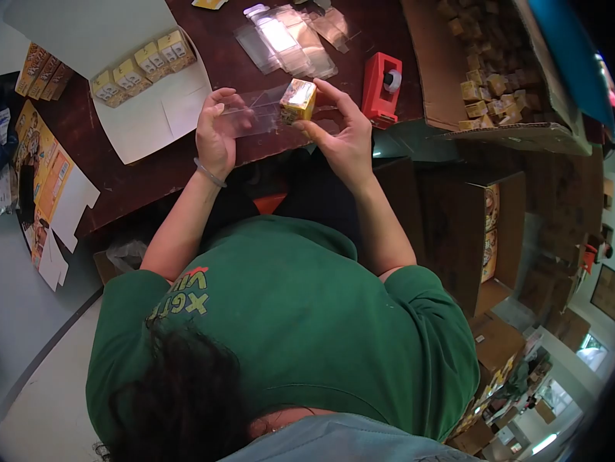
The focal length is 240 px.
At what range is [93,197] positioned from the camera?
354mm

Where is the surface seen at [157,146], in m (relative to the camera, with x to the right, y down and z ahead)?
(-0.275, -0.158, 0.352)

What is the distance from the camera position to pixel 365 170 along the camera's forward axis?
0.293 m

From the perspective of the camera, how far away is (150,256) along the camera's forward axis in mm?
323

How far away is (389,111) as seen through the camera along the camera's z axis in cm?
39.3

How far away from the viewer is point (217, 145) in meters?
0.288

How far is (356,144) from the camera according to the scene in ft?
0.896

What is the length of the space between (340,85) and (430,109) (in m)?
0.221

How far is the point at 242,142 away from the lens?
1.324ft

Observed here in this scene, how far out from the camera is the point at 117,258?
56.9 centimetres

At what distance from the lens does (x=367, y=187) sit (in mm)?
308

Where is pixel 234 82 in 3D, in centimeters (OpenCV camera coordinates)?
(-13.3, -28.8, 37.6)

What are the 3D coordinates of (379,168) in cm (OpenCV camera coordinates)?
(21.6, -18.2, 66.2)

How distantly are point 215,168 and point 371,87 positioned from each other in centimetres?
33.1
